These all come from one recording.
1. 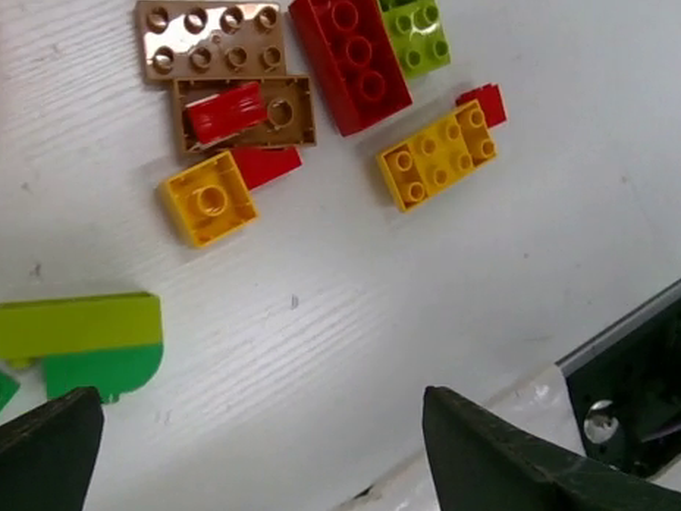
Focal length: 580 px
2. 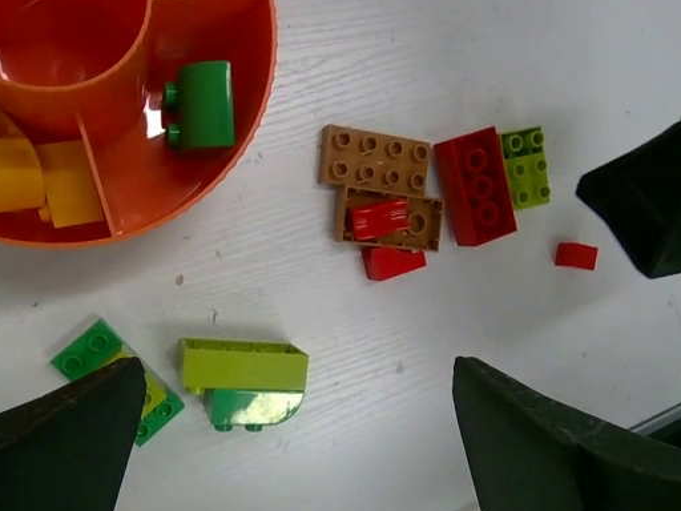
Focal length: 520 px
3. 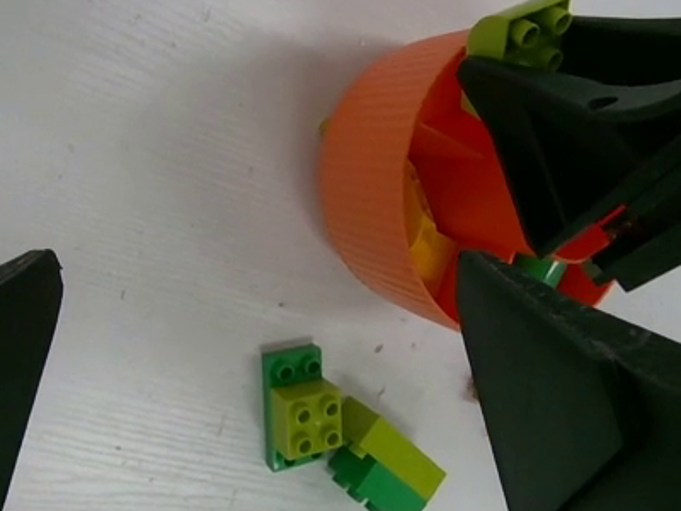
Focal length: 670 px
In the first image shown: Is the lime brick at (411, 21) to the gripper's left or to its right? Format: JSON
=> {"result": "right"}
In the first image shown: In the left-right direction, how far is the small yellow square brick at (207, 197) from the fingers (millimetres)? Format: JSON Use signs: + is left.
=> {"left_mm": 25}
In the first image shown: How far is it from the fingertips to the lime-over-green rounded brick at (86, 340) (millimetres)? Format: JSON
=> {"result_mm": 105}
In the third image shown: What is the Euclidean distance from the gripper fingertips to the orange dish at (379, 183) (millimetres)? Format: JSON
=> {"result_mm": 143}
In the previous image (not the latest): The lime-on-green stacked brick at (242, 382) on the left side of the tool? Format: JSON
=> {"result": true}
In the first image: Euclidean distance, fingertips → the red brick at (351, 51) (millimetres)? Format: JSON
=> {"result_mm": 192}
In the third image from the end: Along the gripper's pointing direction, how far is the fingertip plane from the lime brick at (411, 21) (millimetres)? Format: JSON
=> {"result_mm": 199}
